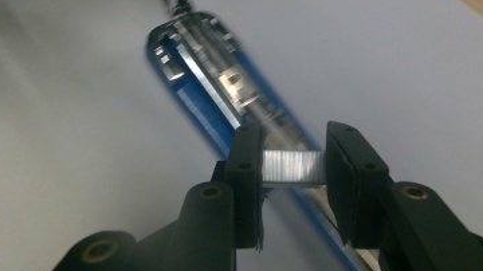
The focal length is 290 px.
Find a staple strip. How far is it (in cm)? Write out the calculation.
Position in the image: (293, 167)
Edge pixels: (293, 150), (293, 187)
Size in pixels = 187 − 150 = 37 px
Real size ≈ 1.1 cm
Depth = focal length × real size / size in pixels = 290 × 1.1 / 37 = 8.6 cm
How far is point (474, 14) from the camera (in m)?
0.26
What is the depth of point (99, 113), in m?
0.18
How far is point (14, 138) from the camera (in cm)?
16.9
